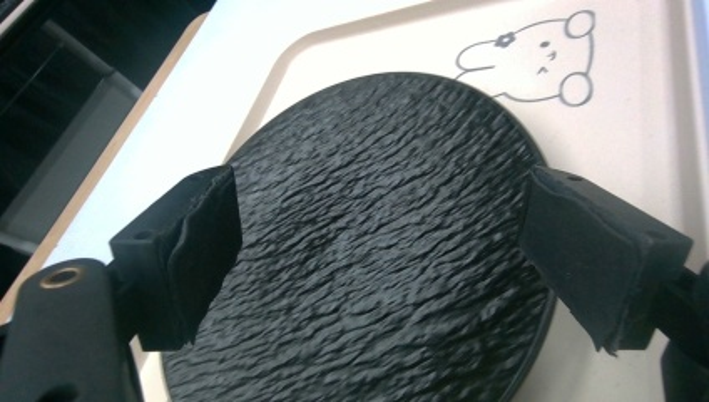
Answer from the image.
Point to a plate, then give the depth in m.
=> (x=375, y=143), 0.194 m
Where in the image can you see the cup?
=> Not found.
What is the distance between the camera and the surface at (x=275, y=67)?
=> Approx. 0.309 m.
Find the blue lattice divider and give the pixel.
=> Not in the image.
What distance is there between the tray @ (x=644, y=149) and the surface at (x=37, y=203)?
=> Approx. 1.726 m.
